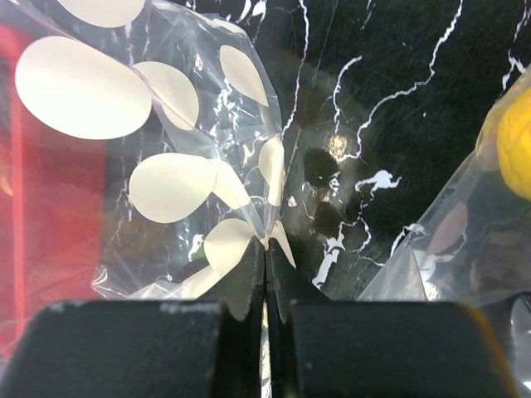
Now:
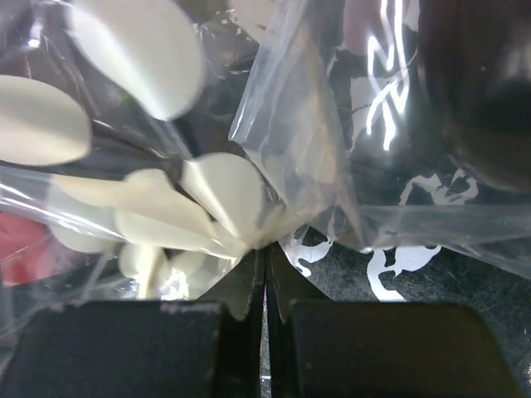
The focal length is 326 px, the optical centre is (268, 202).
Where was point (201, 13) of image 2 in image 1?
[309, 176]
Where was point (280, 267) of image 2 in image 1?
on the gripper
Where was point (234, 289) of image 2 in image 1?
on the gripper
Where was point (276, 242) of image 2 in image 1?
on the gripper
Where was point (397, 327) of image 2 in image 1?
on the gripper
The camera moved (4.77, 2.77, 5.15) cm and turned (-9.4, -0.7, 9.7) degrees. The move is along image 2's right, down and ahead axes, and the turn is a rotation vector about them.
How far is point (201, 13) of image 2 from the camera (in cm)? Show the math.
In image 1: (309, 176)
Lens distortion: small
With the camera's turn undone = (309, 176) rotated by (9.4, 0.7, -9.7) degrees = (305, 114)
Disparity in x = 305 − 201 = 104 px
Pixels from centre = 305 − 268 = 37 px
Depth = (focal length × move right − pixels from centre × move ahead) ÷ disparity = (326 × 4.77 − 37 × 5.15) ÷ 104 = (1555.02 − 190.55) ÷ 104 = 1364.47 ÷ 104 = 13.1 cm
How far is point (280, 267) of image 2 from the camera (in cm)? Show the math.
In image 1: it moves with the camera, so can't triangulate
Estimated depth ≈ 10.6 cm
